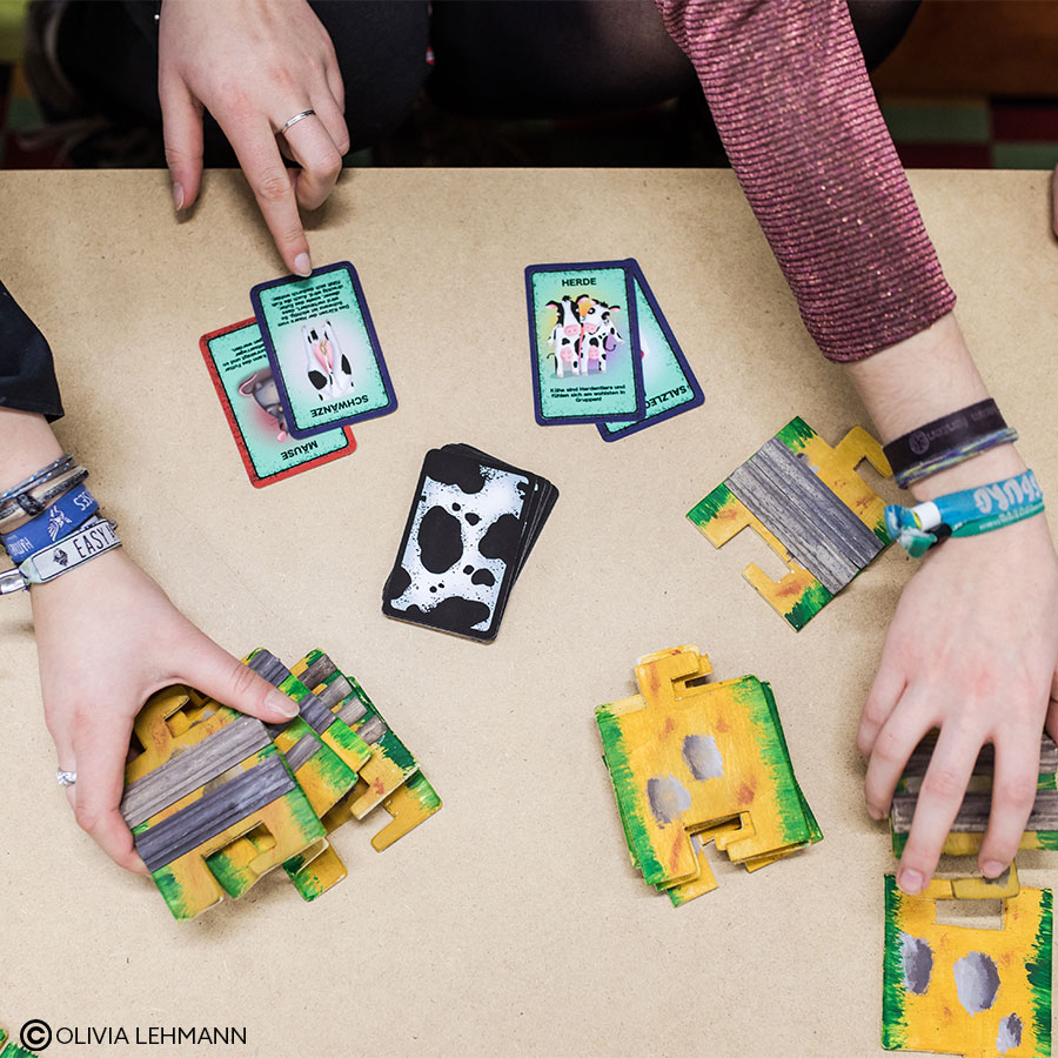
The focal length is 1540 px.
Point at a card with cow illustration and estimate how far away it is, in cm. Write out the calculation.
Pixel: (464, 541)
Edge pixels: (429, 625), (500, 461)
Apparent size = √((500 − 429)² + (625 − 461)²) = 179 px
Physical size ≈ 9.1 cm
Distance from the camera = focal length × physical size ÷ apparent size = 1540 × 9.1 ÷ 179 = 78.3 cm
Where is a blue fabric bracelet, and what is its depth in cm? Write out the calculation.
Pixel: (964, 513)
Edge pixels: (889, 534), (1042, 491)
Apparent size = √((1042 − 889)² + (534 − 491)²) = 159 px
Physical size ≈ 7.6 cm
Distance from the camera = focal length × physical size ÷ apparent size = 1540 × 7.6 ÷ 159 = 73.6 cm
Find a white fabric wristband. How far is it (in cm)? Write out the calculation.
Pixel: (69, 551)
Edge pixels: (22, 577), (113, 529)
Apparent size = √((113 − 22)² + (577 − 529)²) = 103 px
Physical size ≈ 5.0 cm
Distance from the camera = focal length × physical size ÷ apparent size = 1540 × 5.0 ÷ 103 = 74.8 cm
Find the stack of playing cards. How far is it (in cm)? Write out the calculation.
Pixel: (299, 372)
Edge pixels: (259, 487), (339, 263)
Apparent size = √((339 − 259)² + (487 − 263)²) = 238 px
Physical size ≈ 12.4 cm
Distance from the camera = focal length × physical size ÷ apparent size = 1540 × 12.4 ÷ 238 = 80.2 cm
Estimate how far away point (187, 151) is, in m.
0.806
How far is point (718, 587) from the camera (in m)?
0.784
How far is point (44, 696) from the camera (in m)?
0.743
